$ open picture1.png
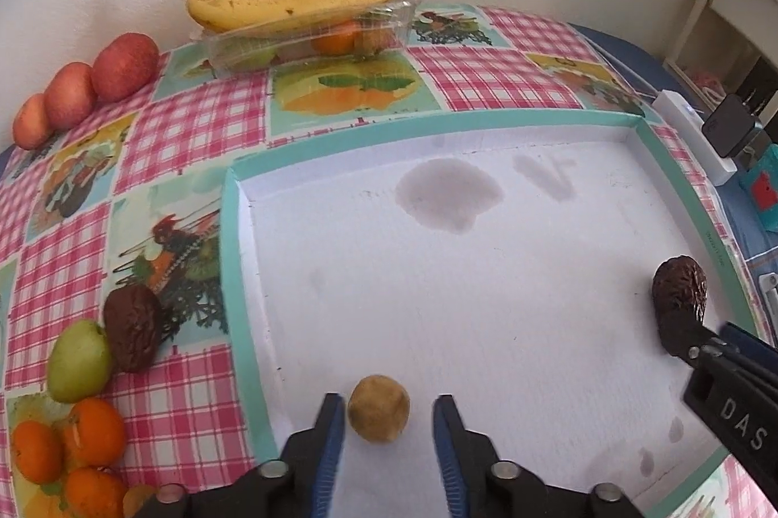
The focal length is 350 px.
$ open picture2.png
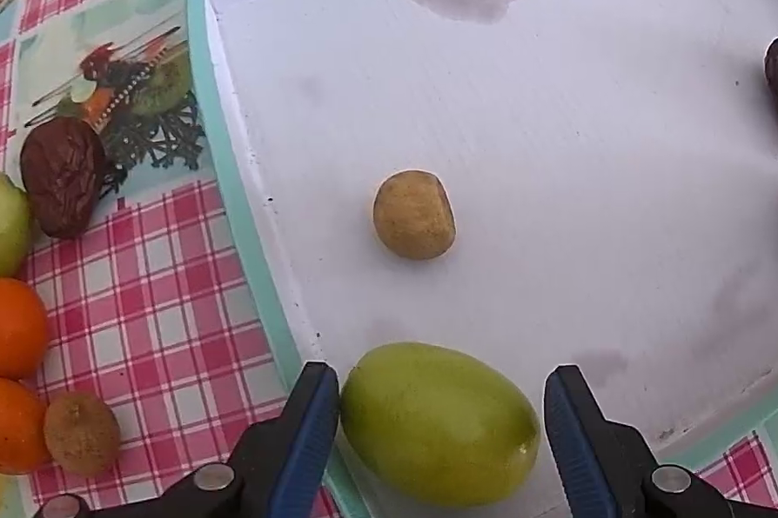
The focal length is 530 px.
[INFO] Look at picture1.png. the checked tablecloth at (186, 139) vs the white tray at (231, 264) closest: The white tray.
